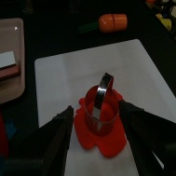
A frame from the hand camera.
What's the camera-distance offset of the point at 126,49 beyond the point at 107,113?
10.3 cm
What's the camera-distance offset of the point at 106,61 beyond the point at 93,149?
10.1 cm
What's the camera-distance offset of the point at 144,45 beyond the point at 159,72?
5.0 cm
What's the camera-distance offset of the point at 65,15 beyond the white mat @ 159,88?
12.1 cm
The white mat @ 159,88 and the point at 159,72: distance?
3.5 cm
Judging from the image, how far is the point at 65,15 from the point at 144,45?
23.1 cm
